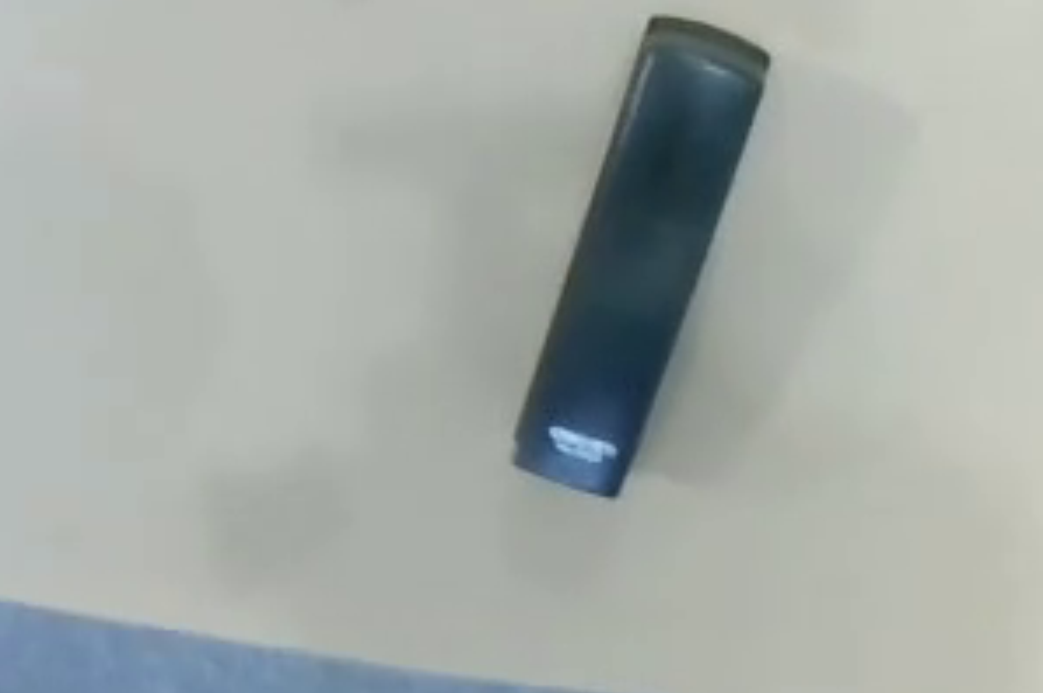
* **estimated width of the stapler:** 1.2in
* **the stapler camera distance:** 11.3in
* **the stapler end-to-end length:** 4.6in
